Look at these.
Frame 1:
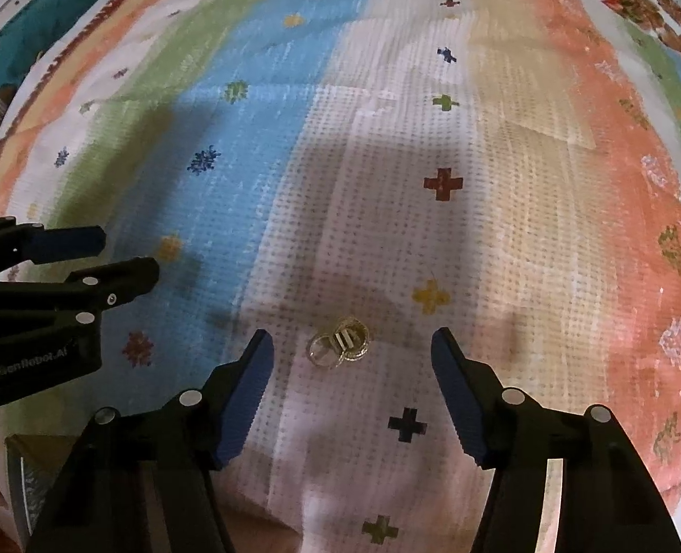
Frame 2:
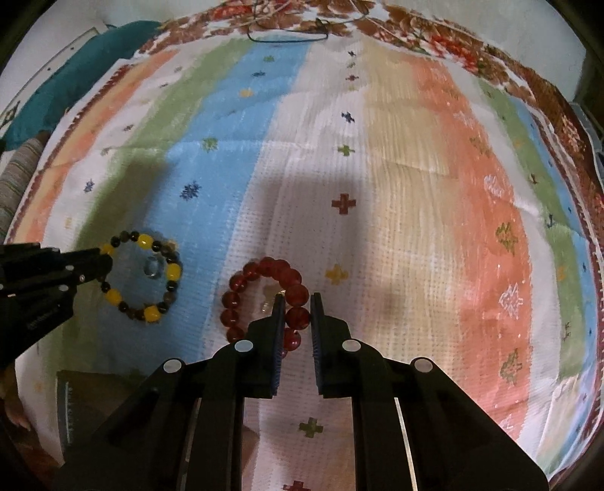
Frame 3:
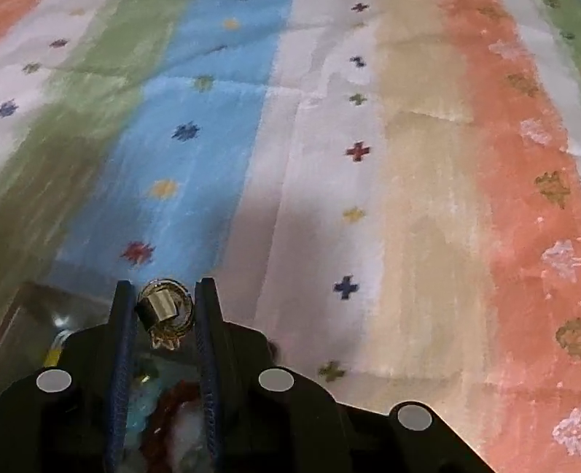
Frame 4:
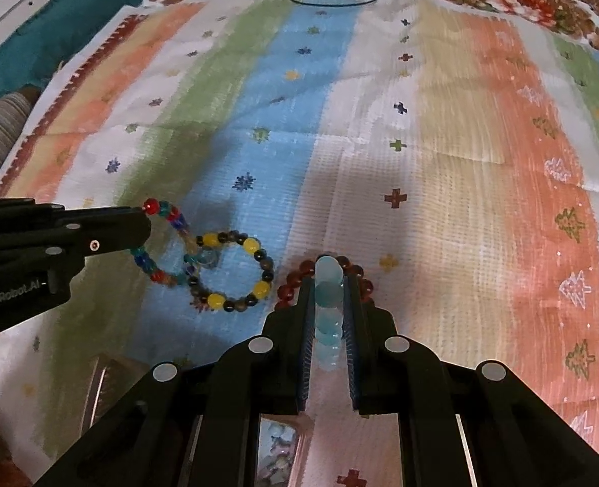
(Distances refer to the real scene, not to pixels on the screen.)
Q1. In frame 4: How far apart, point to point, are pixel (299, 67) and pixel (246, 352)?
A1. 15.0 in

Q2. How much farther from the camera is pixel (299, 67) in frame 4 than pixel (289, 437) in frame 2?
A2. 9.3 in

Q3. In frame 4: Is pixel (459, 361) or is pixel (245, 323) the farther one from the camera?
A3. Pixel (245, 323)

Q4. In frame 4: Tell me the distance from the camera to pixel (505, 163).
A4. 10.1 in

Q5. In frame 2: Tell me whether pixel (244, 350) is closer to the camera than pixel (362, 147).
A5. Yep

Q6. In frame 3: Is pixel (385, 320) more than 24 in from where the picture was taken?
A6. Nope

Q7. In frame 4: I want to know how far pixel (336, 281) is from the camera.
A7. 4.9 in

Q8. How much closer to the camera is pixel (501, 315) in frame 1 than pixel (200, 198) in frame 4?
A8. 6.3 in

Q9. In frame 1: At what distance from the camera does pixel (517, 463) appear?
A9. 2.0 in

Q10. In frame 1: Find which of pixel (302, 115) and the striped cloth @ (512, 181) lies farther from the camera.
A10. Pixel (302, 115)

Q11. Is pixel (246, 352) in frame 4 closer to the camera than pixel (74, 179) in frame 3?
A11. Yep

